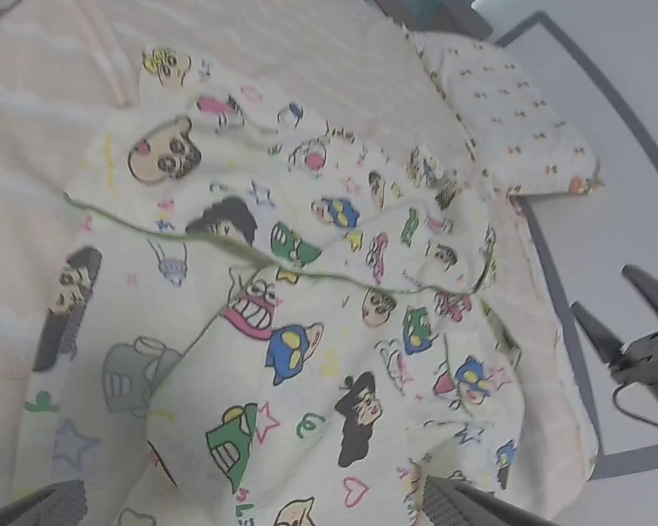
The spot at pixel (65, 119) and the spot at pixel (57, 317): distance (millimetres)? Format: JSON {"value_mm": 139}
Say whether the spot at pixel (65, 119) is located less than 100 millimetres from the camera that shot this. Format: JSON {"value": false}
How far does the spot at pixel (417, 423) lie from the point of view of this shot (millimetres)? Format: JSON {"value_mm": 286}
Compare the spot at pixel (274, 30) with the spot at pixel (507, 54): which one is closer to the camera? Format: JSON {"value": "spot at pixel (274, 30)"}
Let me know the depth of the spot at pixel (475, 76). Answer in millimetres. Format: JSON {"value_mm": 1027}
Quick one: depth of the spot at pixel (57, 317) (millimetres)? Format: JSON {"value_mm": 138}
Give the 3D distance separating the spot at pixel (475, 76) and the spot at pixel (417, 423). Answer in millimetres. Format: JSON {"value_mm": 1078}
